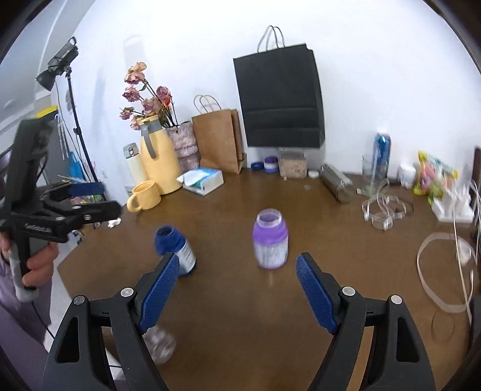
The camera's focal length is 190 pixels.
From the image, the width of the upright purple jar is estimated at 6cm.
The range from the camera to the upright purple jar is 29cm.
